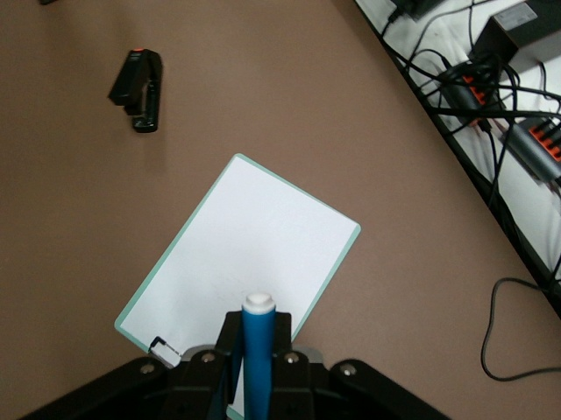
1. what depth is the blue marker at (259, 350) at
Use cm. Return JSON.
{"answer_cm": 14.9}
2. what depth is the point at (95, 235) at
Use cm. Return JSON.
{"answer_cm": 51.1}
3. what depth is the point at (352, 89) at
Use cm. Return JSON.
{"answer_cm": 54.6}
4. what depth is the point at (500, 168) at
Use cm. Return JSON.
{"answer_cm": 50.5}
5. what depth is the point at (120, 164) at
Use cm. Return JSON.
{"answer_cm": 53.9}
6. what depth is the point at (287, 272) at
Use cm. Return JSON.
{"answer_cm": 47.6}
